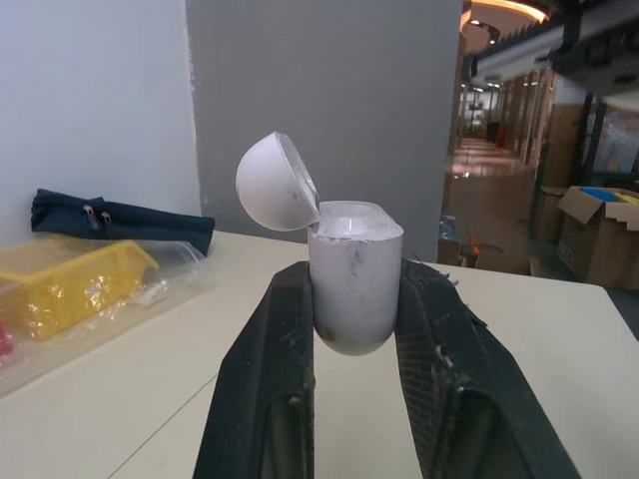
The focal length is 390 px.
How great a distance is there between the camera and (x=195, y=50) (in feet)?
2.675

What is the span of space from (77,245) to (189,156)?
1.247 feet

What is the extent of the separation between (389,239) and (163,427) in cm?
30.3

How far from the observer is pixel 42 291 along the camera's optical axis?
40.3 cm

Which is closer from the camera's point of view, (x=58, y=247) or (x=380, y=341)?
(x=380, y=341)

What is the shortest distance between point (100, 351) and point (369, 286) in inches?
16.69

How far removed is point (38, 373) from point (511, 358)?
0.437 metres

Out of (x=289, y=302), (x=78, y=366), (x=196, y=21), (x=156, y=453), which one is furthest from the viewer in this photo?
(x=196, y=21)

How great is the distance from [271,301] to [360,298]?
0.018 metres

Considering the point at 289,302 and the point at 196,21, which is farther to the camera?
the point at 196,21

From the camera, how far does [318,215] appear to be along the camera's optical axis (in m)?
0.082

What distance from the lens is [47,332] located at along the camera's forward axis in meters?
0.389

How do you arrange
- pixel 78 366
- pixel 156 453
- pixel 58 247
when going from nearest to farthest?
pixel 156 453 < pixel 78 366 < pixel 58 247

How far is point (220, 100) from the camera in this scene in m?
0.832

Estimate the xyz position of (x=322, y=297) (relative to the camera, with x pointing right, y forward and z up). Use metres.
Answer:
(0.000, 0.084, -0.012)

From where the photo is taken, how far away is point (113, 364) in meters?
0.388

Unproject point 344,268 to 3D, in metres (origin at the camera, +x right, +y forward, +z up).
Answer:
(0.005, 0.079, -0.005)

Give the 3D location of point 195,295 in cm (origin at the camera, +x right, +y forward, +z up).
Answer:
(-17.3, 53.9, -7.4)

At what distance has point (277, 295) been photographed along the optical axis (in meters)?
0.079

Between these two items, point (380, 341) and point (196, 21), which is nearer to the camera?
point (380, 341)

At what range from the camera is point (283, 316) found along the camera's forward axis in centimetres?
7.2

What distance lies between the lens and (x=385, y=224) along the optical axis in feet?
0.274

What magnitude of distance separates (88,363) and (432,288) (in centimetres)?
41.8
